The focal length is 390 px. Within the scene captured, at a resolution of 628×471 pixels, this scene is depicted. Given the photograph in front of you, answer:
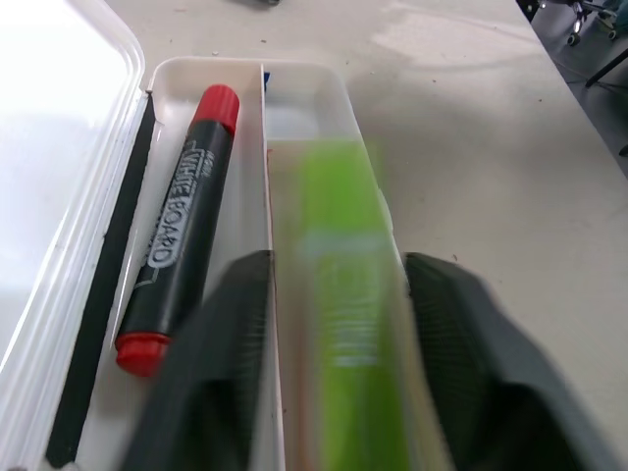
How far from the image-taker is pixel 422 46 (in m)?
0.253

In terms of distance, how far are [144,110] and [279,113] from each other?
58 mm

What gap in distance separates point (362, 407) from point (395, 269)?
38 millimetres

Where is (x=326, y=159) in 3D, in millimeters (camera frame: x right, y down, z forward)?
(5, -28, 137)

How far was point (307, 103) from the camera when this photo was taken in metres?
0.185

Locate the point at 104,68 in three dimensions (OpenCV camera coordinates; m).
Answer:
(-0.082, -0.067, 0.151)

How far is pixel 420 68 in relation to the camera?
0.235m

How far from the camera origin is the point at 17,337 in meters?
0.087

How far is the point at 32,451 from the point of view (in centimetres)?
7.7

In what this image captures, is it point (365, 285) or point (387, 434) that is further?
point (365, 285)

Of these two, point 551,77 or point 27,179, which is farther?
point 551,77

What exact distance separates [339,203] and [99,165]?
80mm

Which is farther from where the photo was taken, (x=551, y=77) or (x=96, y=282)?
(x=551, y=77)

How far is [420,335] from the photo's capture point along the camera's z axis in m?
0.097

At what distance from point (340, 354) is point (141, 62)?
6.05 inches

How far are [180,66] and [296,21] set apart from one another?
0.122 metres

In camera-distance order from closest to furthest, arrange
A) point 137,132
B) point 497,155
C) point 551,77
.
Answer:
1. point 137,132
2. point 497,155
3. point 551,77

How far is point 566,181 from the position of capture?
18.2 centimetres

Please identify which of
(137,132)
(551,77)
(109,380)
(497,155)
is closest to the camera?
(109,380)

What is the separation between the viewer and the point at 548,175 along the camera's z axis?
18.3cm

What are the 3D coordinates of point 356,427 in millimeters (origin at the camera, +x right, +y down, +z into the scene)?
(9, 39, 79)

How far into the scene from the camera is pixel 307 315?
0.322 ft
